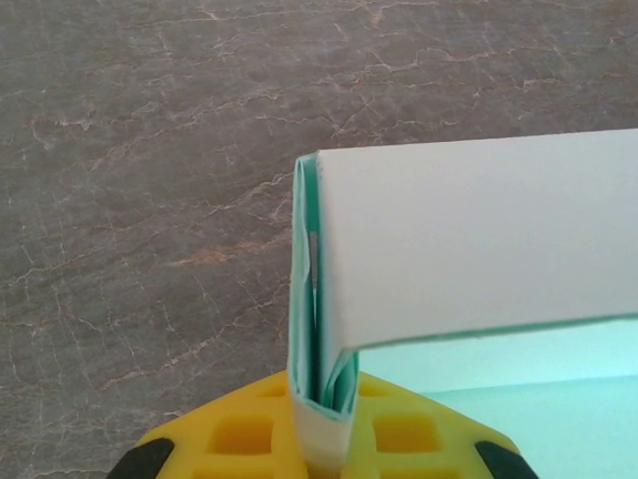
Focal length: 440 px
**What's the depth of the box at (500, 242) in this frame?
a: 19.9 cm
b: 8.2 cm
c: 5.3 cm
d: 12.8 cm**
c

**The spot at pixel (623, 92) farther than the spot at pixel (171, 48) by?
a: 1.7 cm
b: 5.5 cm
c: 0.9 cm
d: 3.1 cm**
b

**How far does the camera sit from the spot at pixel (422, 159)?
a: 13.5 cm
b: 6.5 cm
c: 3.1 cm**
b

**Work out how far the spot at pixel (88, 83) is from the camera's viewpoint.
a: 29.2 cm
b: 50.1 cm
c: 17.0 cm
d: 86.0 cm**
a

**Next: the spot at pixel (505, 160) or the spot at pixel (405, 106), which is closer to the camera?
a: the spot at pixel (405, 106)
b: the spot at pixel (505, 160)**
b

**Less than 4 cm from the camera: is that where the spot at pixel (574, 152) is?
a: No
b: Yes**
a

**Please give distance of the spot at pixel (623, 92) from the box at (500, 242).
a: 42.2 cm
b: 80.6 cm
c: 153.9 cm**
a

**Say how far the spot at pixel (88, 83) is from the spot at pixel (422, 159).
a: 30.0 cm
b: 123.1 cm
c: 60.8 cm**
a

